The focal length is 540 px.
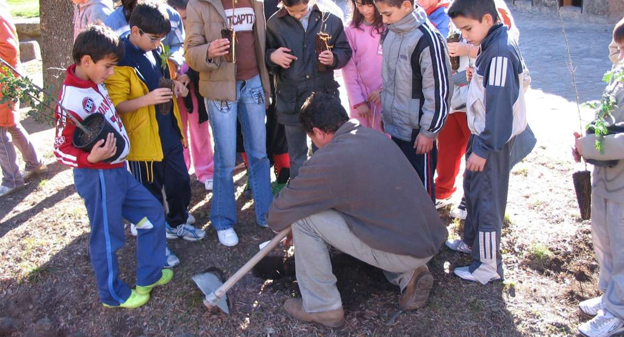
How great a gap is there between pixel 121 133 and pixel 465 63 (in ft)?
8.23

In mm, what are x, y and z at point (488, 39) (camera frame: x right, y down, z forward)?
(1012, -738, 3076)

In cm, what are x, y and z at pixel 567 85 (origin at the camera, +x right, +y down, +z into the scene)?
(384, -125, 809)

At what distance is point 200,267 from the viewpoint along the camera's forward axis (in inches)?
148

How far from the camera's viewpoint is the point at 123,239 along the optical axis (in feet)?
10.7

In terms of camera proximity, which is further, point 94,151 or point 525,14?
point 525,14

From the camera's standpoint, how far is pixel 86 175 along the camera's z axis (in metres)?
3.07

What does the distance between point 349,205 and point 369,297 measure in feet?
2.67

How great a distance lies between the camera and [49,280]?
3.77 metres

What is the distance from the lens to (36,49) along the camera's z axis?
1129 centimetres

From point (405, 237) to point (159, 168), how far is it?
73.3 inches

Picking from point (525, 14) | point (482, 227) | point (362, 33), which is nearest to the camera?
point (482, 227)

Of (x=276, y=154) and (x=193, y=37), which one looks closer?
(x=193, y=37)

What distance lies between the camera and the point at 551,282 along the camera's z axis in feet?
11.6

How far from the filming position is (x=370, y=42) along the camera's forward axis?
4.08m

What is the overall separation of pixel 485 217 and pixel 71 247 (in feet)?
9.99

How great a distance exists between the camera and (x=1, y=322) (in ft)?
11.3

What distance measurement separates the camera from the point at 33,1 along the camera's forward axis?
17.2 m

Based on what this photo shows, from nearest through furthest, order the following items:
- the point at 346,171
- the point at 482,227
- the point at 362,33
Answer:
the point at 346,171
the point at 482,227
the point at 362,33

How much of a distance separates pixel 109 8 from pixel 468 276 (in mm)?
3590

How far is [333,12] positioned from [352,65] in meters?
0.42

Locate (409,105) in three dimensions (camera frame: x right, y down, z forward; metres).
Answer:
(0.65, -0.42, 3.59)
